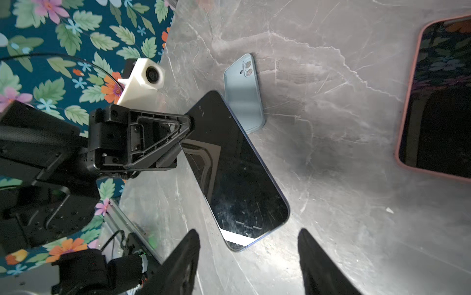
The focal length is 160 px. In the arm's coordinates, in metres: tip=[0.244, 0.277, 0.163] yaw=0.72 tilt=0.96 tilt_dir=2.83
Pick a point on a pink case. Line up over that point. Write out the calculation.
Pink case: at (438, 102)
Spot straight below the gripper: (284, 224)
Offset right in the image ≈ 0.132 m
Offset up in the image ≈ 0.102 m
Image right, in the arm's axes = (cos(yaw), sin(yaw)) = (cos(0.72), sin(0.72)) = (0.752, 0.659)
Image up, in the arm's axes = (-sin(yaw), cos(yaw)) = (-0.659, 0.752)
Move = offset right * image right + offset up * image up = 0.132 * (0.752, 0.659) + 0.102 * (-0.659, 0.752) = (0.032, 0.164) m
Target = tip + move = (0.244, 0.277) + (0.032, 0.164) = (0.276, 0.441) m
Length of the move = sqrt(0.032^2 + 0.164^2) = 0.167 m
Already lined up (within 0.02 m)? 0.167 >= 0.02, so no
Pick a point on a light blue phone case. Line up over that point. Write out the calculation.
Light blue phone case: at (243, 94)
Spot straight below the gripper: (284, 224)
Offset right in the image ≈ -0.105 m
Offset up in the image ≈ 0.202 m
Image right, in the arm's axes = (cos(yaw), sin(yaw)) = (cos(0.72), sin(0.72)) = (0.752, 0.659)
Image up, in the arm's axes = (-sin(yaw), cos(yaw)) = (-0.659, 0.752)
Move = offset right * image right + offset up * image up = -0.105 * (0.752, 0.659) + 0.202 * (-0.659, 0.752) = (-0.212, 0.083) m
Target = tip + move = (0.244, 0.277) + (-0.212, 0.083) = (0.032, 0.360) m
Length of the move = sqrt((-0.212)^2 + 0.083^2) = 0.228 m
Already lined up (within 0.02 m)? 0.228 >= 0.02, so no
